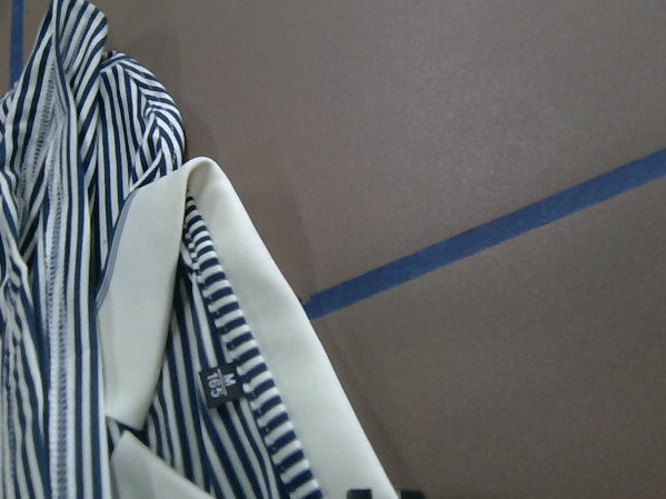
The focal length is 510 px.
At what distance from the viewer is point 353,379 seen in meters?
0.188

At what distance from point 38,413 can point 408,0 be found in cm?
24.8

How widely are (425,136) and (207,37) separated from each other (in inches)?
5.86

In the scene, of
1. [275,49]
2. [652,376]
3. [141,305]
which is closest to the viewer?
[652,376]

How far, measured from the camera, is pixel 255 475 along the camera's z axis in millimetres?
179

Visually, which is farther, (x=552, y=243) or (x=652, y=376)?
(x=552, y=243)

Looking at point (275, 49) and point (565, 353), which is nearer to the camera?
point (565, 353)

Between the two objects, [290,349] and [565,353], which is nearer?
[565,353]

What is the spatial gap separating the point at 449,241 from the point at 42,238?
18.0 cm

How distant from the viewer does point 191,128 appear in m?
0.264

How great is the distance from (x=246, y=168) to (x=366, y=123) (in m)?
0.060

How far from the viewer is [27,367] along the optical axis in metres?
0.209

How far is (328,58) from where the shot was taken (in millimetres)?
256

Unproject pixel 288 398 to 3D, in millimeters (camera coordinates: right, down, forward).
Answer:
(-16, 52, 181)

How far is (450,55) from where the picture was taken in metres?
0.235

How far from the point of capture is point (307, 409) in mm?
179

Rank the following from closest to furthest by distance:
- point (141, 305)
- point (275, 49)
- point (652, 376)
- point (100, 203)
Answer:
point (652, 376) < point (141, 305) < point (100, 203) < point (275, 49)

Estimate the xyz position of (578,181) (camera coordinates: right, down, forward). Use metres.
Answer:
(0.093, -0.026, 0.192)

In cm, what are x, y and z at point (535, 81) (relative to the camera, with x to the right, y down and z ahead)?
(8.6, -7.1, 21.6)

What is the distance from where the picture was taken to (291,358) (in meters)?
0.189

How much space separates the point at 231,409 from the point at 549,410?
108 mm

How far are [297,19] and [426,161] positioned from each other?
4.71 inches

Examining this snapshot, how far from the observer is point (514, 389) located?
0.171m
